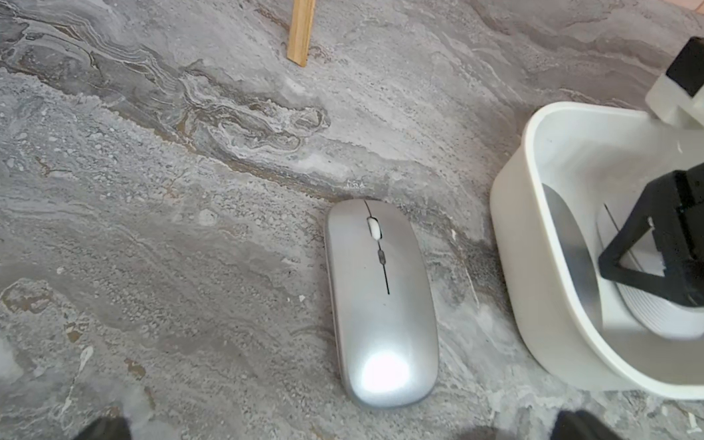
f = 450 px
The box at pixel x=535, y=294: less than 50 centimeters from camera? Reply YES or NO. YES
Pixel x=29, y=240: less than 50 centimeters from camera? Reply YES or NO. YES
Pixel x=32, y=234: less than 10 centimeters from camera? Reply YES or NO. NO
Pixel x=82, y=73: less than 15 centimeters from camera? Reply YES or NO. NO
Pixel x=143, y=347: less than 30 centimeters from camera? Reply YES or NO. YES
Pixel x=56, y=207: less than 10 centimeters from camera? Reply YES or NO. NO
